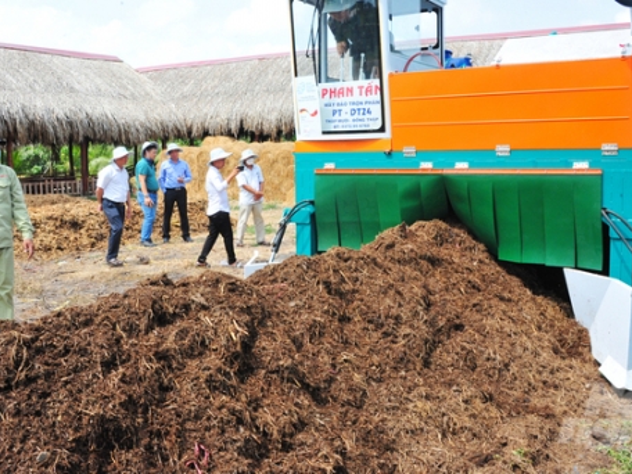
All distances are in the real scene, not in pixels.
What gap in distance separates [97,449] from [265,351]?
1104mm

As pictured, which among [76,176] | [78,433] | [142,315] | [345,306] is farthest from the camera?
[76,176]

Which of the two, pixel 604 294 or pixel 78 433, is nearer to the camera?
pixel 78 433

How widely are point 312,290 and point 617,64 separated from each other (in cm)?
321

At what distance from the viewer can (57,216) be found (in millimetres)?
13227

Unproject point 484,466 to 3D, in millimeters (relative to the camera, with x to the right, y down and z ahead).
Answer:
(884, 1204, 4009)

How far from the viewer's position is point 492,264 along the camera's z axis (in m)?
6.78

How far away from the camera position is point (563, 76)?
633 centimetres

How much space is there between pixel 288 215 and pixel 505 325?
2.68 m

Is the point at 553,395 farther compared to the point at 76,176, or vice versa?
the point at 76,176

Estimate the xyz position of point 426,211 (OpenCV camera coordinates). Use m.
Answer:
(1.03, -0.24, 7.13)

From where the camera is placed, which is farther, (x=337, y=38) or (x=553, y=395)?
(x=337, y=38)

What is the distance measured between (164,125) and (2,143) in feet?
64.7

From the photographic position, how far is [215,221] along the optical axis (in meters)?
10.2

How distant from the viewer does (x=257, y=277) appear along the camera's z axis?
5306 mm

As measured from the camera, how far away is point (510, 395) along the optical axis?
16.2 feet

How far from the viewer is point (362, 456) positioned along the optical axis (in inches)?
149

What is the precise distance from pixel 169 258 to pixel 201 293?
781cm

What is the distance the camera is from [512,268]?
706cm

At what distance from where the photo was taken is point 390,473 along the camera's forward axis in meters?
3.85

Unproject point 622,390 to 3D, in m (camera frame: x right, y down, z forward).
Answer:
(2.18, 1.09, 5.42)

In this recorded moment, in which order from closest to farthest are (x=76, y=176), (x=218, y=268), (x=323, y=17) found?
(x=323, y=17) → (x=218, y=268) → (x=76, y=176)

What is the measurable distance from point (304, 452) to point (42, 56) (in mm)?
23824
